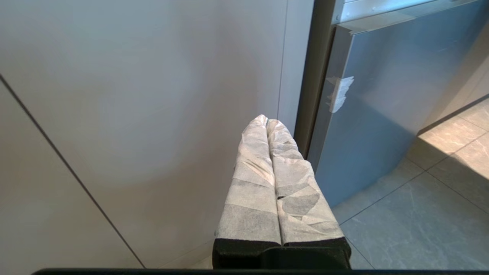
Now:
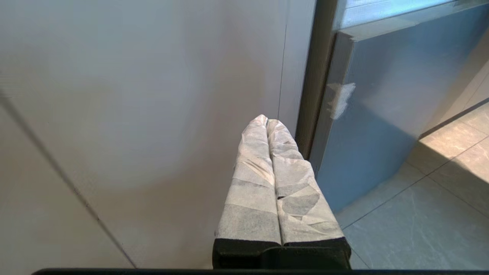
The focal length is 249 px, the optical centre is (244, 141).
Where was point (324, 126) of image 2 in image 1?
[323, 120]
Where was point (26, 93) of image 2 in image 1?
[34, 83]
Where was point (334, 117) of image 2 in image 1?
[333, 111]
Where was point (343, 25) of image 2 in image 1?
[342, 19]
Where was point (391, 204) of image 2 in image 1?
[389, 198]
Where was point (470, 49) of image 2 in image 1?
[469, 44]
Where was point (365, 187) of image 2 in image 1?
[364, 182]
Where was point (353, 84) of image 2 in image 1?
[351, 78]
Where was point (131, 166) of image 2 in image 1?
[134, 157]
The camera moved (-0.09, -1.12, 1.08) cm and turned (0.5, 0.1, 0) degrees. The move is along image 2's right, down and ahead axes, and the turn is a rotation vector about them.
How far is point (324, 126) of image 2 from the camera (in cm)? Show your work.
In image 1: (323, 120)
Lens distortion: small
With the camera's turn undone = (323, 120) rotated by (-0.5, -0.1, 0) degrees = (322, 122)
Disparity in y = 122 - 126 = -4 px, too small to triangulate
Depth ≈ 65.4 cm
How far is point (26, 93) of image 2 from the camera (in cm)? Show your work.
In image 1: (34, 83)
Lens distortion: small
With the camera's turn undone = (34, 83) rotated by (-0.5, -0.1, 0) degrees = (34, 85)
Disparity in x = 34 - 26 = 8 px, too small to triangulate
Depth ≈ 29.6 cm
